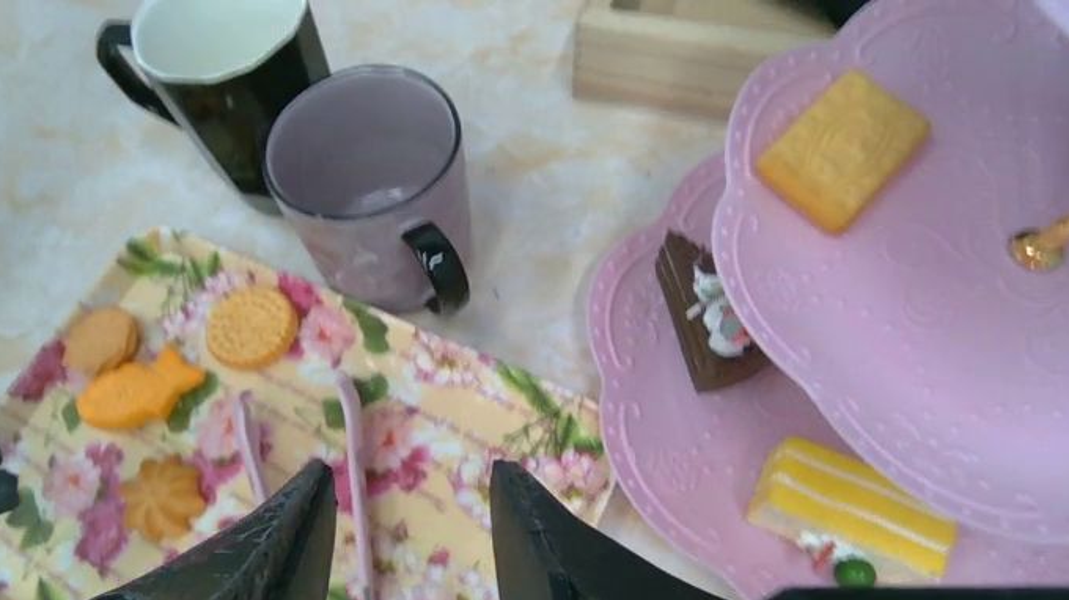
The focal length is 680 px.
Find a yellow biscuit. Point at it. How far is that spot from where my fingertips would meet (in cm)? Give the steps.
Where the fingertips would meet: at (416, 475), depth ≈ 14.9 cm
Yellow biscuit: at (843, 145), depth ≈ 21.8 cm
Ahead = object depth - fingertip depth = 21.8 - 14.9 = 6.9 cm
Right of the fingertips ≈ 13.7 cm
Down from the fingertips ≈ -9.7 cm
Total distance = √(ahead² + right² + down²) = √(6.9² + 13.7² + (-9.7)²) = 18.1 cm
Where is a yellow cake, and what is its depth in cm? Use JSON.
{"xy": [854, 503], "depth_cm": 25.4}
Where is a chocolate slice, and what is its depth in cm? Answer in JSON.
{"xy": [701, 307], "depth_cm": 28.9}
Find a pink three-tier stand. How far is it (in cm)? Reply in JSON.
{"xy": [697, 426], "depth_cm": 30.3}
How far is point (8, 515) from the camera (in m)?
0.339
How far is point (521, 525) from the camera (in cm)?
10.4
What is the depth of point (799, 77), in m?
0.228
